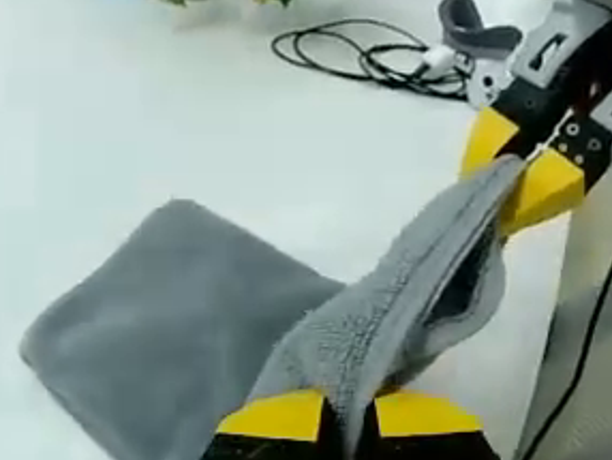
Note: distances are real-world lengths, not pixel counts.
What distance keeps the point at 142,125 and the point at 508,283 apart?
39.8 centimetres

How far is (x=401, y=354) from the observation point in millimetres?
111

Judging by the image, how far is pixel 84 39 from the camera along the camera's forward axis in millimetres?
596

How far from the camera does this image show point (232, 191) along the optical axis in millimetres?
406

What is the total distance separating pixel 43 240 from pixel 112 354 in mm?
125

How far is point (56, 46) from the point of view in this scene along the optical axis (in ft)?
1.88

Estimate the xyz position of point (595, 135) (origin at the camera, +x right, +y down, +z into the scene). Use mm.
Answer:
(121, -38, 159)

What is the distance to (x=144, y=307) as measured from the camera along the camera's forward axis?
31.0cm

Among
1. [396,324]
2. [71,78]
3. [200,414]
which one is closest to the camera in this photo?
[396,324]

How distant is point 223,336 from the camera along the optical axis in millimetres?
304

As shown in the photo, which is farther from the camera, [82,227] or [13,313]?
[82,227]

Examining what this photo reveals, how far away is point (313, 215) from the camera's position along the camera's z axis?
39.9 cm

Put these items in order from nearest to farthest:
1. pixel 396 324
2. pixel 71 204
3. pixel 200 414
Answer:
1. pixel 396 324
2. pixel 200 414
3. pixel 71 204

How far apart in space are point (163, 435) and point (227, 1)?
0.75m

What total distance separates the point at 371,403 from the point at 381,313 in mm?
27

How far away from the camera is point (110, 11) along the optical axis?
681 millimetres

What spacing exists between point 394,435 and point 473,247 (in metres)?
0.09

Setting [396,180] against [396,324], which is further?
[396,180]

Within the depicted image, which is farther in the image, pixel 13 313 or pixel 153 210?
pixel 153 210

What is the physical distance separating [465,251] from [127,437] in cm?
22.7

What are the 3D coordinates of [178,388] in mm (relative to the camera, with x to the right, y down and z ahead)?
(-83, 102, 273)

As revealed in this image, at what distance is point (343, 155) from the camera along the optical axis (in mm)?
466

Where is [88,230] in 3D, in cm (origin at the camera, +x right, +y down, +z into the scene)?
(-18.3, 0.4, 35.1)
